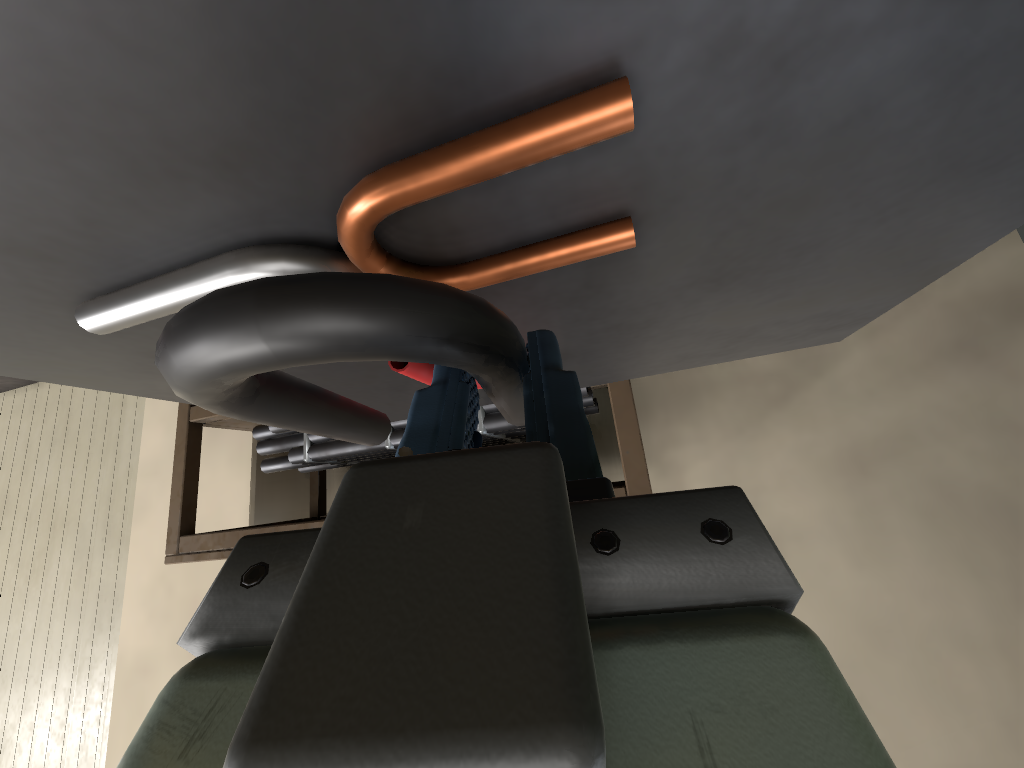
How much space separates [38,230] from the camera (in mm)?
158

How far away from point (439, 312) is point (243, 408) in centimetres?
8.3

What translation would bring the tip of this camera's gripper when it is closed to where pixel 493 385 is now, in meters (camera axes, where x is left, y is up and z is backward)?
(0.002, -0.008, 0.020)

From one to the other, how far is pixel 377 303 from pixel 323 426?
0.359 feet

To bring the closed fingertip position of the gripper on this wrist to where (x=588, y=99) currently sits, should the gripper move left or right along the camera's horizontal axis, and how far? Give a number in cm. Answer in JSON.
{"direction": "right", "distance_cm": 2.7}

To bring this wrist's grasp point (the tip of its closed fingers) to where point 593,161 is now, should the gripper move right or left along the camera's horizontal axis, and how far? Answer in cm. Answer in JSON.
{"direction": "right", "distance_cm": 3.6}

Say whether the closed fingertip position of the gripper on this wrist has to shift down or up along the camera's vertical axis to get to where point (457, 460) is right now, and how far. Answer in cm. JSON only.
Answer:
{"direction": "down", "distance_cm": 1.8}

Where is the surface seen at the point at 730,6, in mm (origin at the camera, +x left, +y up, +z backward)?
(-60, 103, -109)

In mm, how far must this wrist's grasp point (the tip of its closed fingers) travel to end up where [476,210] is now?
73

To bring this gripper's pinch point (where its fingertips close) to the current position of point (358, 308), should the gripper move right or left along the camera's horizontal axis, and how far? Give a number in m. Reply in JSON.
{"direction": "left", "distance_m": 0.030}

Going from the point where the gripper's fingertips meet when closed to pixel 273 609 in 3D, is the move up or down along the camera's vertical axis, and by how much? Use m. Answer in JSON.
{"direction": "down", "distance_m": 0.043}

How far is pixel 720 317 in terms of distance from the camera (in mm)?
345

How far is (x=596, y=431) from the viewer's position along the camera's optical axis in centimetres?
132.0

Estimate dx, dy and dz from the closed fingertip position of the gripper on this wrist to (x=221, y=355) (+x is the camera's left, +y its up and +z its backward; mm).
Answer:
(62, -1, 67)

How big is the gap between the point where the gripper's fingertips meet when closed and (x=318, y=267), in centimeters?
9.7

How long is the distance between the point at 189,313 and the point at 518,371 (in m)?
0.088

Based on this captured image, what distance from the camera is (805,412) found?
45.59 inches

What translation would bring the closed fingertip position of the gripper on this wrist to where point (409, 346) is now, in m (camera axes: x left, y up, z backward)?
(0.021, 0.002, 0.061)

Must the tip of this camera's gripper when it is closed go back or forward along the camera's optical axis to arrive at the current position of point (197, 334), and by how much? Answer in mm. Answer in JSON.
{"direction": "back", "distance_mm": 68}

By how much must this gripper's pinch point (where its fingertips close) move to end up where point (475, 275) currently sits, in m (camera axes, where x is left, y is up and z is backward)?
(0.015, 0.049, -0.049)
